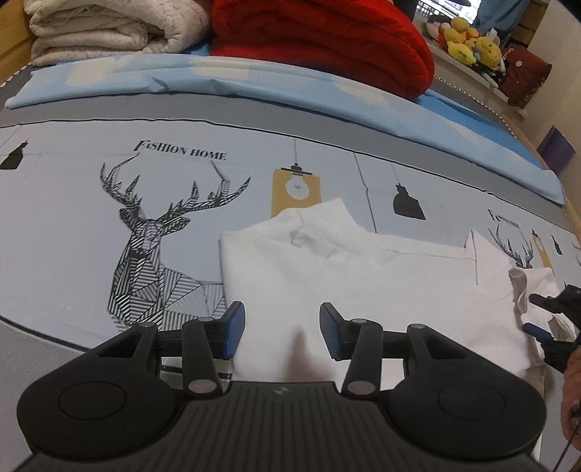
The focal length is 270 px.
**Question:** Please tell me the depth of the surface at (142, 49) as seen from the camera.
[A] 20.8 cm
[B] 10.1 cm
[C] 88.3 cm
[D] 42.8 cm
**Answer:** D

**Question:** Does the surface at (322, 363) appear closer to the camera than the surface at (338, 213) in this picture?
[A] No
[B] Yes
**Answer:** B

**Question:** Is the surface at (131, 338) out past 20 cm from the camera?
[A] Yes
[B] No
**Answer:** B

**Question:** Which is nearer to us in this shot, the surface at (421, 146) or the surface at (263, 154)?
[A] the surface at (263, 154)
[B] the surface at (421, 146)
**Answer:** A

